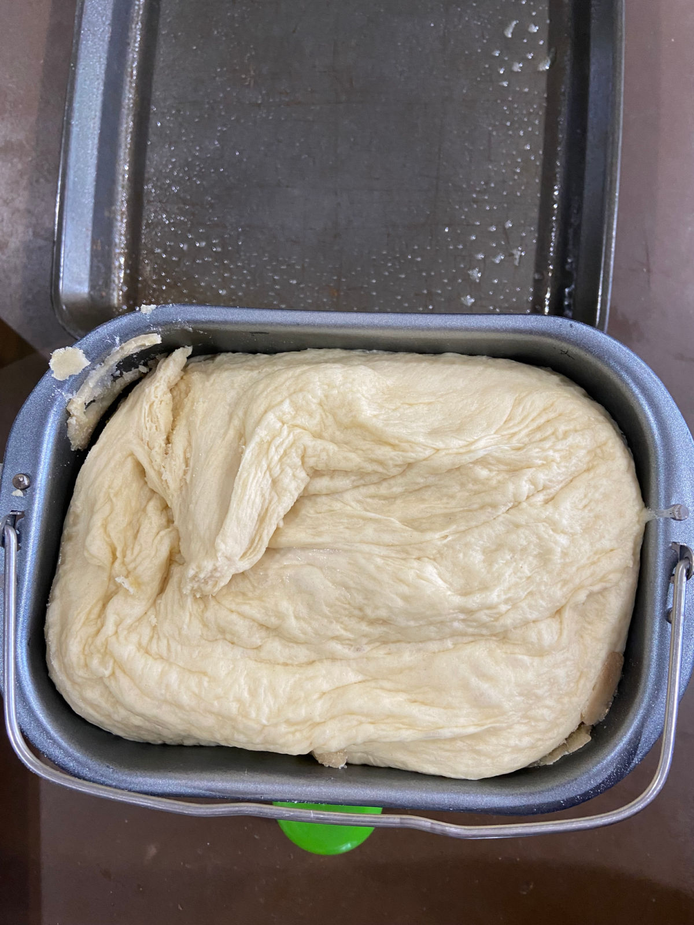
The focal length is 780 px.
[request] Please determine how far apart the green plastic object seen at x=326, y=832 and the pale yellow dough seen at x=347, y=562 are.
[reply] Just about 14.2 cm.
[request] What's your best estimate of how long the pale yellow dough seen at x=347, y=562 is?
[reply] About 17.5 cm, I think.
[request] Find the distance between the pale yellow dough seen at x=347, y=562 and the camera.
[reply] That's 23.4 cm.
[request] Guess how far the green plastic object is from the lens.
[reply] Maybe 31.2 cm.
